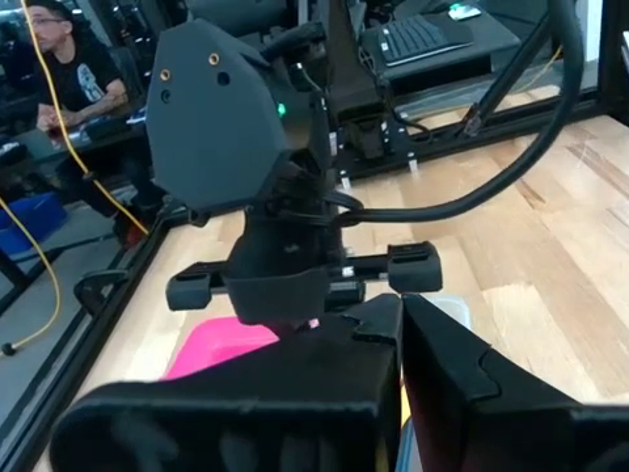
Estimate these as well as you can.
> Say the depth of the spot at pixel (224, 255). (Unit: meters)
0.607
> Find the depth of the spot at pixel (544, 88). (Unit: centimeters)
71.4
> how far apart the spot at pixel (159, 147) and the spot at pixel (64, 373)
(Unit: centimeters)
39.0
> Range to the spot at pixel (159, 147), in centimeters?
19.8
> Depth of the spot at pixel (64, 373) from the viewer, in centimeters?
47.6
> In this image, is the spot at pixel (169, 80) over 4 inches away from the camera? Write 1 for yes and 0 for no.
1
